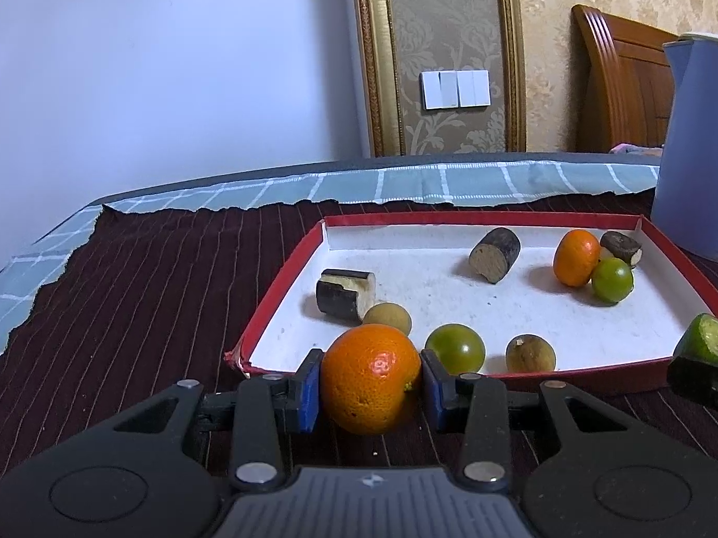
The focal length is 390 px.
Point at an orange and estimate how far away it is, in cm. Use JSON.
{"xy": [370, 379], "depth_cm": 12.3}
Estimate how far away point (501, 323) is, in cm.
25.5
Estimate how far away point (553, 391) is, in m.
0.09
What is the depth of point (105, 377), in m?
0.24
